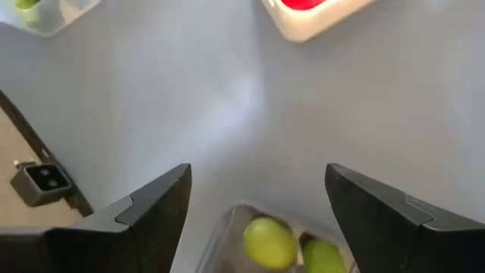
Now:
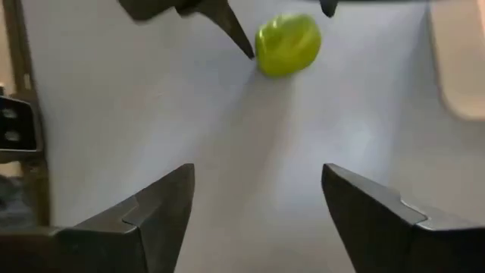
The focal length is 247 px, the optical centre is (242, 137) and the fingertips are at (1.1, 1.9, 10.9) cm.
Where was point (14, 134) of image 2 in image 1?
[53, 182]
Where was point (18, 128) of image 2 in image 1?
[53, 178]
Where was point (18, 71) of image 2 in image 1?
[37, 149]
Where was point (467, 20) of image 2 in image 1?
out of view
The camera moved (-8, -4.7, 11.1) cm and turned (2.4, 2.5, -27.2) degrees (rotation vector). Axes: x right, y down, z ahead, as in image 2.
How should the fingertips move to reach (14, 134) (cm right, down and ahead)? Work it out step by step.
In image 1: (53, 182)
Lens distortion: small
With the camera's turn undone = (53, 182) rotated by (-2.4, -2.5, 27.2) degrees = (33, 96)
Parallax in y = 96 - 134 = -38 px
Pixels from centre = 96 - 137 = -41 px
Depth = (focal length · move down - pixels from centre · move ahead) / parallax = (247 · (-4.7) - (-41) · 11.1) / (-38) = (-1160.9 - (-455.1)) / (-38) = -705.8 / (-38) = 18.6 cm
Right of the camera ≈ -17.5 cm
Down from the camera ≈ -0.2 cm
From the fingertips = (right, down, depth) - fingertips = (-17.5, -0.2, 18.6) - (1.1, 1.9, 10.9) = (-18.6, -2.1, 7.7) cm
Would the fingertips close on that exact spot? no
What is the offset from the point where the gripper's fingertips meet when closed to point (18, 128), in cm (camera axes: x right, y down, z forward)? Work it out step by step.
In image 1: (53, 178)
Lens distortion: small
With the camera's turn undone = (53, 178) rotated by (-2.4, -2.5, 27.2) degrees = (35, 93)
Parallax in y = 93 - 128 = -35 px
Pixels from centre = 93 - 137 = -44 px
Depth = (focal length · move down - pixels from centre · move ahead) / parallax = (247 · (-4.7) - (-44) · 11.1) / (-35) = (-1160.9 - (-488.4)) / (-35) = -672.5 / (-35) = 19.2 cm
Right of the camera ≈ -17.7 cm
Down from the camera ≈ -0.7 cm
From the fingertips = (right, down, depth) - fingertips = (-17.7, -0.7, 19.2) - (1.1, 1.9, 10.9) = (-18.8, -2.6, 8.3) cm
Would the fingertips close on that exact spot? no
